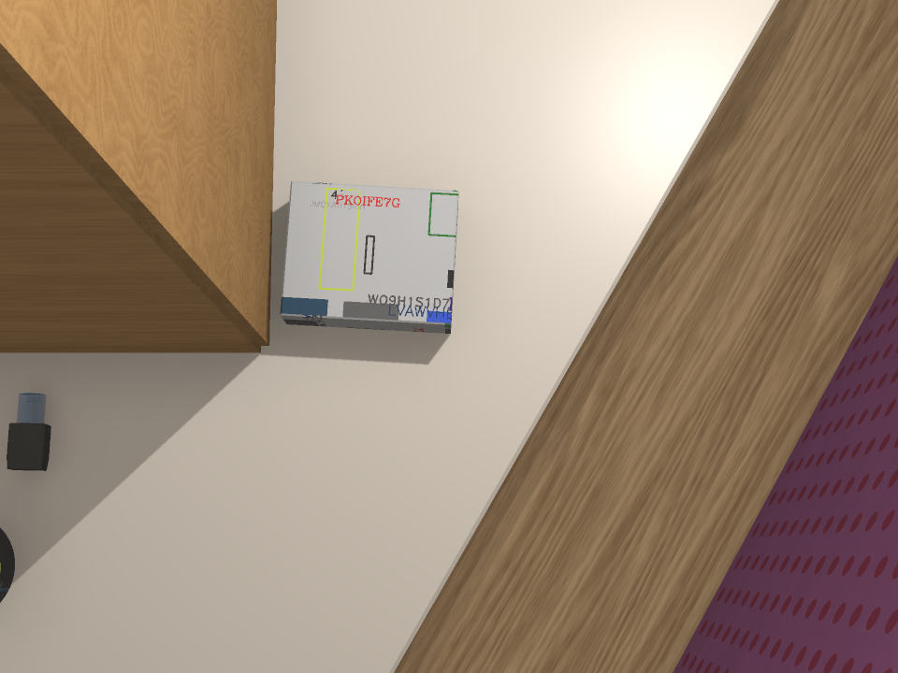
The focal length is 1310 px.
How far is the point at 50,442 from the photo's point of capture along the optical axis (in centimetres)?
65.3

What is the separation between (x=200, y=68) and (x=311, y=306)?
0.18m

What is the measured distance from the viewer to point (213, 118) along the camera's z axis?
509 millimetres

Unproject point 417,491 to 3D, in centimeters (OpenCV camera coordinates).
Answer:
(-1.6, 7.7, 65.1)

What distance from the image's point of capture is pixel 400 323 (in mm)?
642

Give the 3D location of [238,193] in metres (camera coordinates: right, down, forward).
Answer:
(-0.091, -0.062, 0.569)

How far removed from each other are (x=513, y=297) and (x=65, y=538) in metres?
0.25

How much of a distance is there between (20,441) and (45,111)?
1.207ft

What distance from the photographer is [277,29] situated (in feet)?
2.27

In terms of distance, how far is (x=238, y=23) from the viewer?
569 millimetres

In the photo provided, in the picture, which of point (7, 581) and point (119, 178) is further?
point (7, 581)

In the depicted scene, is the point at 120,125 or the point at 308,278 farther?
the point at 308,278

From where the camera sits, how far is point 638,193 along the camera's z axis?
26.58 inches

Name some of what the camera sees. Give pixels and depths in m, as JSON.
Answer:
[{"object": "plug", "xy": [29, 435], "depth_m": 0.644}]

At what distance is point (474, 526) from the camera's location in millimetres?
648

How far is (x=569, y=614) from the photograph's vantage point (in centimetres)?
137.3

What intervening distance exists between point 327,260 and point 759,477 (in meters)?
0.87
